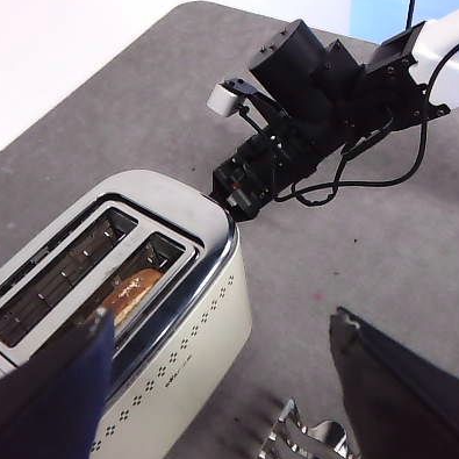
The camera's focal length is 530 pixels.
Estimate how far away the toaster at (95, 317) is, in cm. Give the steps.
Physical size ≈ 21.7 cm
Opposite edges: (13, 255), (205, 401)
Size in the image = sqrt((205 - 13)^2 + (401 - 255)^2) = 241 px
Depth = focal length * physical size / size in the image = 530 * 21.7 / 241 = 47.7 cm
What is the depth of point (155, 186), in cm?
47.8
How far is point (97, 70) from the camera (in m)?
0.913
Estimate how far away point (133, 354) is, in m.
0.375
